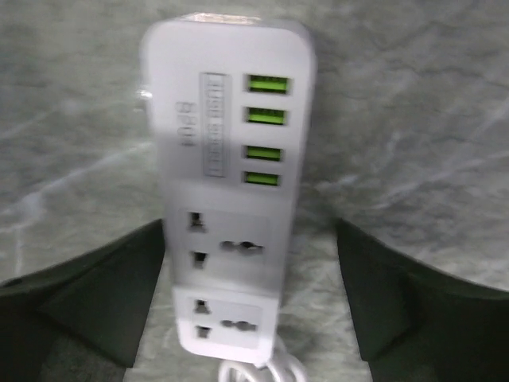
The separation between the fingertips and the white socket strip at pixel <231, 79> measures 3.1 in.
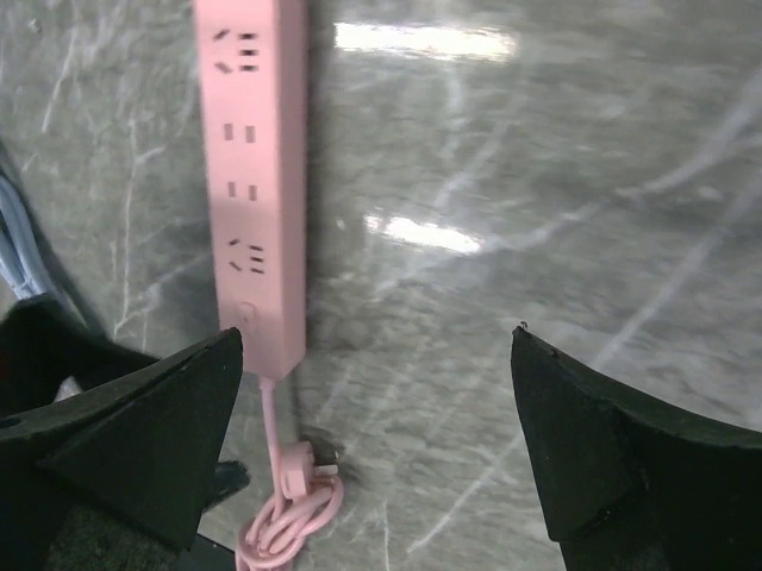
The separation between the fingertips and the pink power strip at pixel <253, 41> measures 5.7 in.
